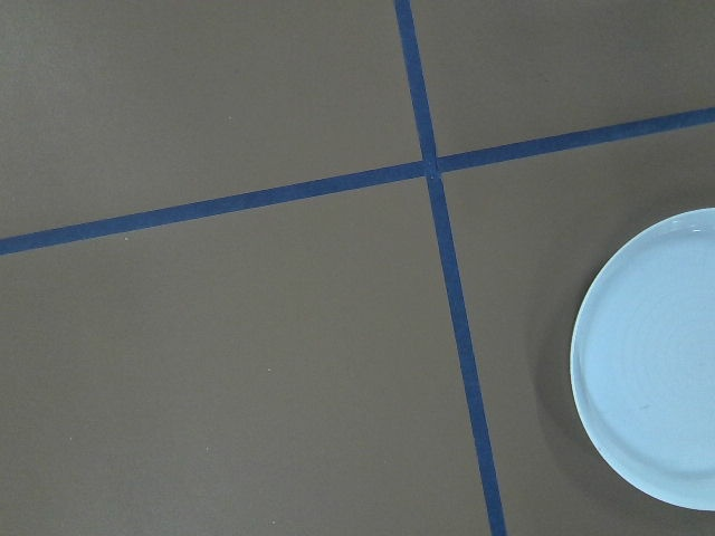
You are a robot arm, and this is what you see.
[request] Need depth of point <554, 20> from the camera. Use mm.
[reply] Somewhere near 335 mm.
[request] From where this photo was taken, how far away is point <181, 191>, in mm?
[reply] Depth: 338 mm.
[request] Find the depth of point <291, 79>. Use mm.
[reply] Close to 336 mm.
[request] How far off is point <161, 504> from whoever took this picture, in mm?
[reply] I'd estimate 343 mm.
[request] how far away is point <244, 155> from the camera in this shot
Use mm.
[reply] I'd estimate 337 mm.
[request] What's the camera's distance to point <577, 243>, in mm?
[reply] The depth is 338 mm.
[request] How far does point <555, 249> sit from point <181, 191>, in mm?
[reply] About 243 mm.
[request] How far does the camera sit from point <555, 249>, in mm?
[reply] Roughly 338 mm from the viewpoint.
